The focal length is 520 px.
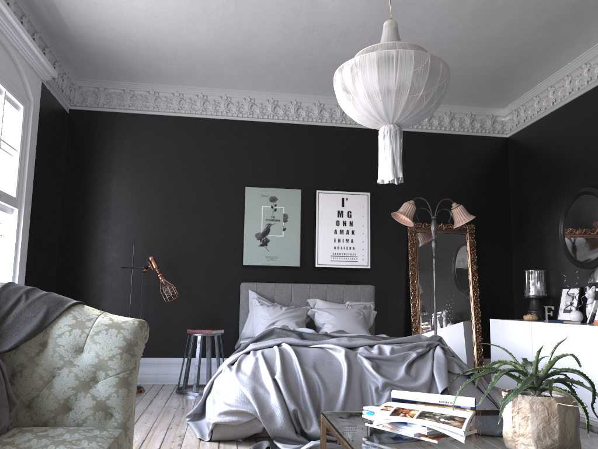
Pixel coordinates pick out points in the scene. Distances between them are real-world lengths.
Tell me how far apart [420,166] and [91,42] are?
14.9 ft

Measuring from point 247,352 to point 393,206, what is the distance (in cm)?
359

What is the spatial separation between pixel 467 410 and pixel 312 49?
191 inches

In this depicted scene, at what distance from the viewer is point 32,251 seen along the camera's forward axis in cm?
572

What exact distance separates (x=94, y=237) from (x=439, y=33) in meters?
4.80

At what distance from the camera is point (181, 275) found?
6.75 m

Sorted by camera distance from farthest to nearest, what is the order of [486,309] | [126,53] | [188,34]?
[486,309]
[126,53]
[188,34]

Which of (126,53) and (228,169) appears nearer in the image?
(126,53)

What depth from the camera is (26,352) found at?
8.47 feet

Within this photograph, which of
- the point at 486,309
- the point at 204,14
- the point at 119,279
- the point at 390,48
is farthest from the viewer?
the point at 486,309

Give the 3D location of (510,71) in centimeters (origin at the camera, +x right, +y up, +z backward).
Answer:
(259, 201, -635)

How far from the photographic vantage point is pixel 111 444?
2300 millimetres

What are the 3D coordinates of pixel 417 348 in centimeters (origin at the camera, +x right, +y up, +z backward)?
(103, -98, -448)

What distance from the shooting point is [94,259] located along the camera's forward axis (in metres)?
6.62

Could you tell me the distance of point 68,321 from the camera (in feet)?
8.84

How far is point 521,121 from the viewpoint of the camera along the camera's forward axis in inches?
285

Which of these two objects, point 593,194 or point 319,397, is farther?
point 593,194

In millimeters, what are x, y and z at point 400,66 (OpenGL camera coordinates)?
(623, 1029, -3164)

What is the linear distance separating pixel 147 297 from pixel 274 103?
3.12 m

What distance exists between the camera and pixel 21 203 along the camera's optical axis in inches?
200

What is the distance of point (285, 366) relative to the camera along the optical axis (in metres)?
4.14

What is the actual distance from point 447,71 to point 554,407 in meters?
2.33

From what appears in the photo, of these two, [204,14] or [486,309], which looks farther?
[486,309]
